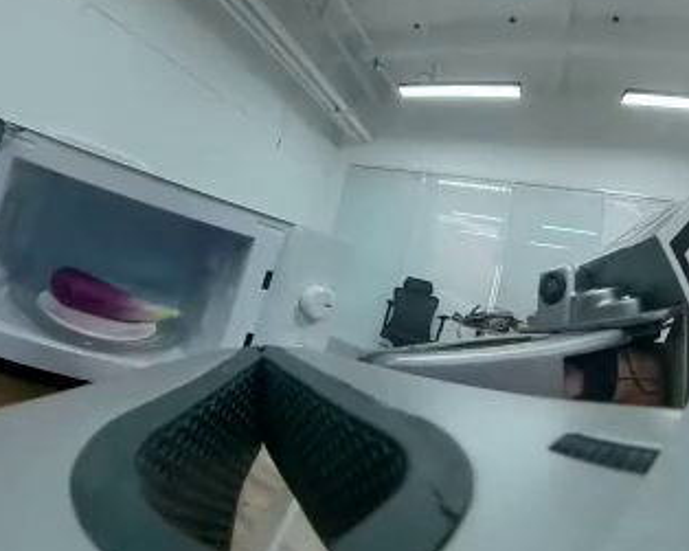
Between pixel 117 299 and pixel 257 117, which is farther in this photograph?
pixel 257 117

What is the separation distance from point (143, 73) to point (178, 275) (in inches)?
88.39

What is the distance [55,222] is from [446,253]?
405.2cm

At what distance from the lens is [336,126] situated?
14.304 feet

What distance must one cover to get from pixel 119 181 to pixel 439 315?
13.281ft

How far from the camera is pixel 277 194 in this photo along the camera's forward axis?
3.64 meters

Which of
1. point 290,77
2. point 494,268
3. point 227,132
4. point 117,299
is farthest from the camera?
point 494,268

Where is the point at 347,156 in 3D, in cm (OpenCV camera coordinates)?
(8.8, -168.7, 460.5)

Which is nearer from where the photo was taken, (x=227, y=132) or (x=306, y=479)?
(x=306, y=479)

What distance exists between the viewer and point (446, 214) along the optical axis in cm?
412.3

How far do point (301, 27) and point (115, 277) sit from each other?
11.218 feet

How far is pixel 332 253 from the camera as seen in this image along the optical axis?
403 mm

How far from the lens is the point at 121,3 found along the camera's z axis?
1.43 m

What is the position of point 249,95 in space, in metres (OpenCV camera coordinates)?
(-0.906, -1.759, 2.830)

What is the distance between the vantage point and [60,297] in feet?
1.05

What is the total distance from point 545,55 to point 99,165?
4.41 m

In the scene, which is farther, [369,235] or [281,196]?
[369,235]

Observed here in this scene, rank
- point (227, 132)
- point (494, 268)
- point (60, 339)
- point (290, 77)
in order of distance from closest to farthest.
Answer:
1. point (60, 339)
2. point (227, 132)
3. point (290, 77)
4. point (494, 268)

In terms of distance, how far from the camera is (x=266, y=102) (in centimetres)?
307.1

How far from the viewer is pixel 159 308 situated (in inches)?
15.72

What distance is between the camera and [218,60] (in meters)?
2.37

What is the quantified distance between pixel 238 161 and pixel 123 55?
1.50 m

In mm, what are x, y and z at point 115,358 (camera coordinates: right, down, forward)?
(-239, 105, 314)
